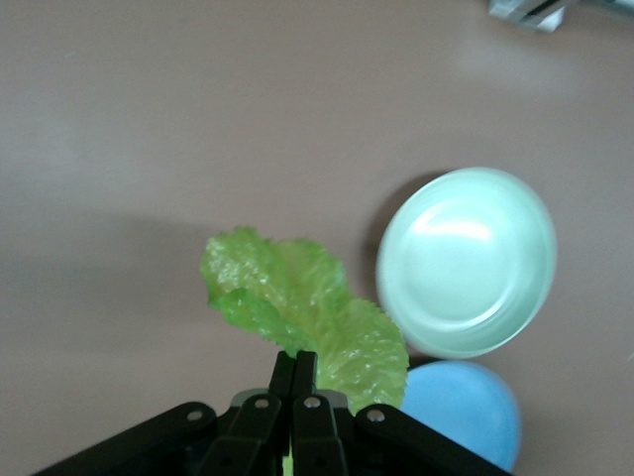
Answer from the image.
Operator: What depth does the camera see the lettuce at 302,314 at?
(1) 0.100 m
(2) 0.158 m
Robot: 2
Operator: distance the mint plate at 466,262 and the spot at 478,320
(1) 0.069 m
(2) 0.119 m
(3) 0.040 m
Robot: 1
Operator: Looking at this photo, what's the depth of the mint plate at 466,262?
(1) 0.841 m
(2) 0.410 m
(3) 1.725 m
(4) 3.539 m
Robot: 2
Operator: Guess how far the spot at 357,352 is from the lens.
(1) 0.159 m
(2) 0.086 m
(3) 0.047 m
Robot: 1
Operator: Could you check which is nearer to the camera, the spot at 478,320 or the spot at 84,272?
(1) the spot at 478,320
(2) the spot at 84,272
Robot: 2
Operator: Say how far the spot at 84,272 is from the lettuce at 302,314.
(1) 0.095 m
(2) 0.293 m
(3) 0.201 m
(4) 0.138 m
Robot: 2
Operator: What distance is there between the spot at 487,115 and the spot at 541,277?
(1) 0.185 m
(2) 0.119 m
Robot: 1
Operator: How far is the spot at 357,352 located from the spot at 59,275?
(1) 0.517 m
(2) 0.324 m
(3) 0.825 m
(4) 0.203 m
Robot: 2
